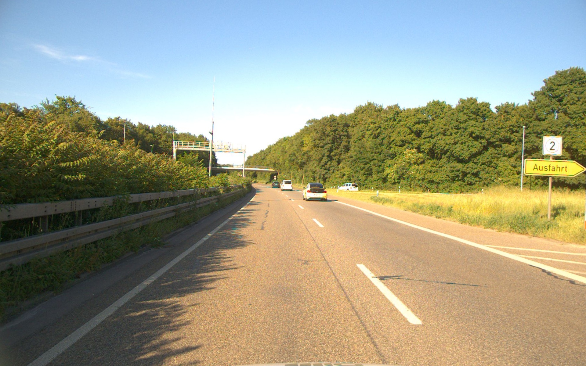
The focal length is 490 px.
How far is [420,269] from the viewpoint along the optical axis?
9.08m

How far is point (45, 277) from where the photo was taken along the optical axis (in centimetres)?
642

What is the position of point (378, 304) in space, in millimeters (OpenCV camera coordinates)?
(1043, 1538, 6390)

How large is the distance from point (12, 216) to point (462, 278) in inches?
268

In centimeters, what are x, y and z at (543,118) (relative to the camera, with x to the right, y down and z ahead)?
(3755, -897, 7524)

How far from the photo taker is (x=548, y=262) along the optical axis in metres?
9.99

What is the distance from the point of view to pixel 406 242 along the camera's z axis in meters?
13.0

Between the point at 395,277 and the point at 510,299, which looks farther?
the point at 395,277

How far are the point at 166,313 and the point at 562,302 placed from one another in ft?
17.0

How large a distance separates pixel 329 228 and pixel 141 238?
739 cm

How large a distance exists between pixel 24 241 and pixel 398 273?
5.82 meters

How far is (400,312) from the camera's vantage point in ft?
19.8

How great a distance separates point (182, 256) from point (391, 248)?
4.95 m

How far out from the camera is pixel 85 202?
8.71m

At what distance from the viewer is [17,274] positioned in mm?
6002

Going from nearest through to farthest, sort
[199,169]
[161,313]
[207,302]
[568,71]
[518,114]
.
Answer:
[161,313], [207,302], [199,169], [568,71], [518,114]

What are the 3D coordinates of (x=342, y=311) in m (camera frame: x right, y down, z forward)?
(0.55, 1.54, 6.06)

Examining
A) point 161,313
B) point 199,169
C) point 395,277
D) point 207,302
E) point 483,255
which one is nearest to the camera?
point 161,313

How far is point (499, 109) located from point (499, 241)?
67197 mm

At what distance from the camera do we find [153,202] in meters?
14.3

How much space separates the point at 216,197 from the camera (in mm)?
25784

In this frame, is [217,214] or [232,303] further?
[217,214]

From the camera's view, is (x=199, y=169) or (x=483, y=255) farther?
(x=199, y=169)
